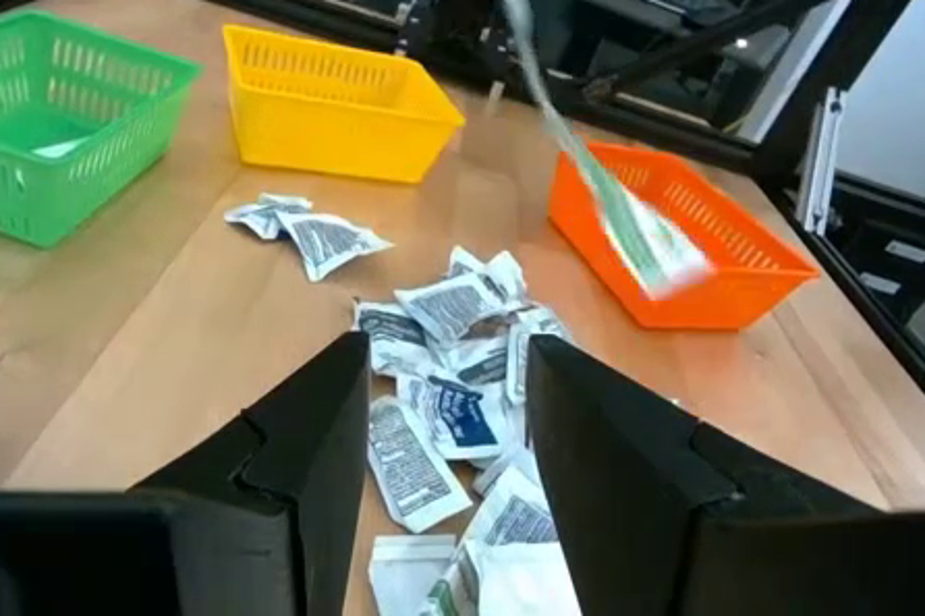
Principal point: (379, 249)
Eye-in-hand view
Prompt: What is the position of the white packet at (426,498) expressed in the camera frame? Axes: x right, y up, z backward. Answer in centimeters.
Response: (1.7, -9.0, -24.2)

